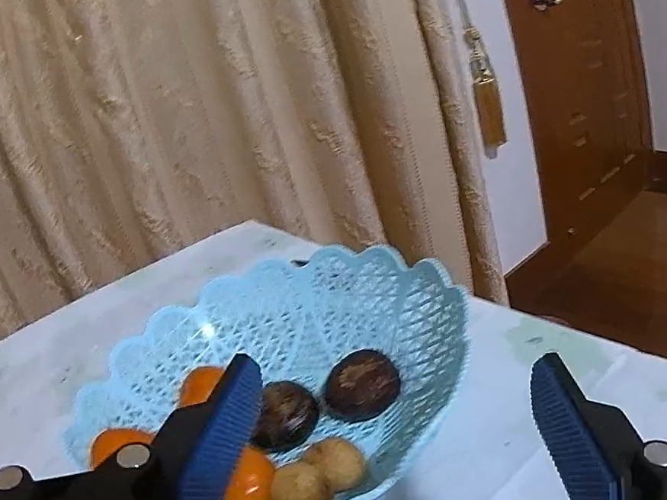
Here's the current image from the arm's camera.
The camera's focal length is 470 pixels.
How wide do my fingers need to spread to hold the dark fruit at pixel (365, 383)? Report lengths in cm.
4.0 centimetres, roughly.
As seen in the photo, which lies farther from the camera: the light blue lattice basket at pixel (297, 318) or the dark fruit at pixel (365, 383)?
Farther: the light blue lattice basket
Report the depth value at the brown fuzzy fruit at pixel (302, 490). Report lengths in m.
Estimated at 0.158 metres.
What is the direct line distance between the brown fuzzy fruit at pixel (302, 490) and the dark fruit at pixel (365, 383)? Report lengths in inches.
Straight line: 2.9 inches.
